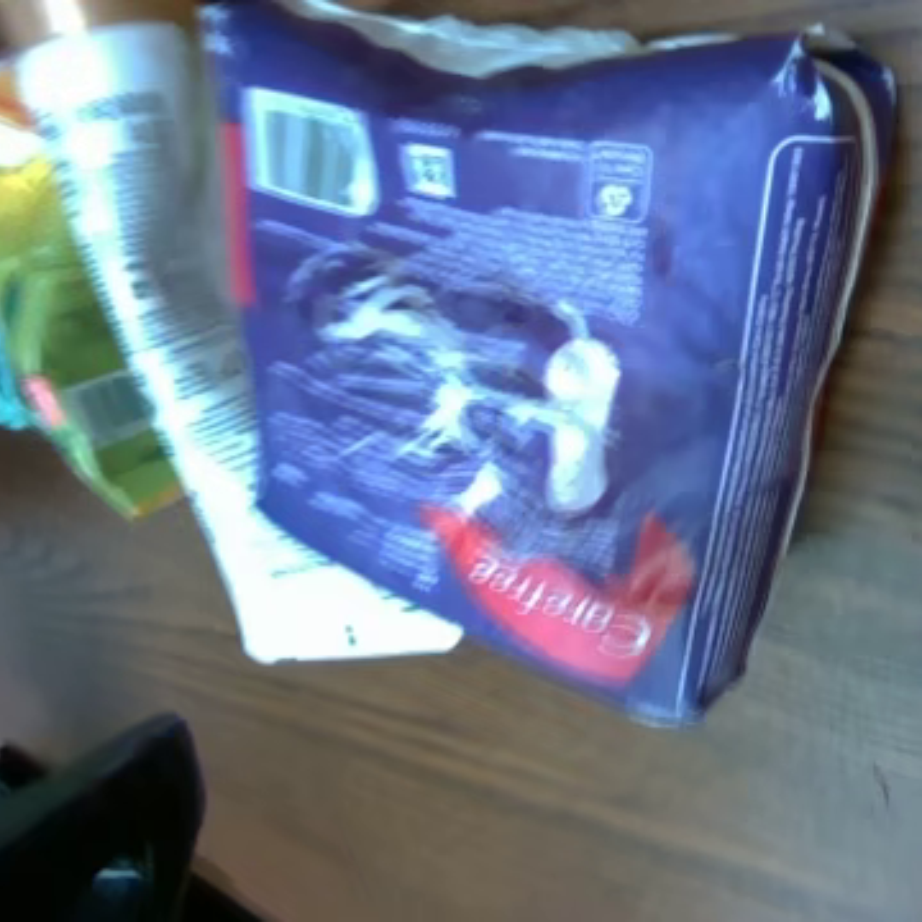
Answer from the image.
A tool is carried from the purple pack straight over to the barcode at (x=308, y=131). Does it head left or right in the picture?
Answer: left
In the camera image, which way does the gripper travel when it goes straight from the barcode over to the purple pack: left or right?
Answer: right
